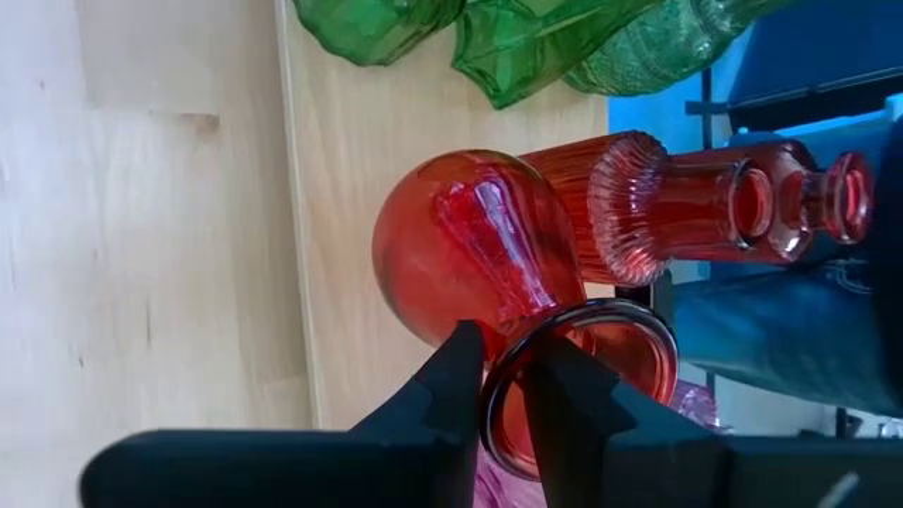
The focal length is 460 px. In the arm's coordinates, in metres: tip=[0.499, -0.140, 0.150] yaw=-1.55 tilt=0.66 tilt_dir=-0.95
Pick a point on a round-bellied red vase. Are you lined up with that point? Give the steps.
Round-bellied red vase: pixel (452, 247)
Going straight down, the gripper lands at: (345, 303)
Error right in the image ≈ -0.006 m, after correcting for the viewing angle (in raw pixels, the point is right of the landing spot)
Error up in the image ≈ 0.022 m
Image right, in the arm's axes = (cos(yaw), sin(yaw)) = (cos(-1.55), sin(-1.55)) = (0.021, -1.000)
Image up, in the arm's axes = (-sin(yaw), cos(yaw)) = (1.000, 0.021)
Move = error right × image right + error up × image up = -0.006 × (0.021, -1.000) + 0.022 × (1.000, 0.021) = (0.022, 0.006) m
Goal = tip + move = (0.499, -0.140) + (0.022, 0.006) = (0.521, -0.134) m
Distance to move = √(0.022² + 0.006²) = 0.023 m
Lined up (within 0.02 m)? 0.023 ≥ 0.02, so no
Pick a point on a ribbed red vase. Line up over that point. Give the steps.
Ribbed red vase: pixel (620, 205)
Going straight down, the gripper lands at: (345, 303)
Error right in the image ≈ 0.068 m
Error up in the image ≈ 0.038 m
Image right, in the arm's axes = (cos(yaw), sin(yaw)) = (cos(-1.55), sin(-1.55)) = (0.021, -1.000)
Image up, in the arm's axes = (-sin(yaw), cos(yaw)) = (1.000, 0.021)
Move = error right × image right + error up × image up = 0.068 × (0.021, -1.000) + 0.038 × (1.000, 0.021) = (0.039, -0.067) m
Goal = tip + move = (0.499, -0.140) + (0.039, -0.067) = (0.538, -0.207) m
Distance to move = √(0.039² + (-0.067)²) = 0.078 m
Lined up already (within 0.02 m)? 0.078 ≥ 0.02, so no
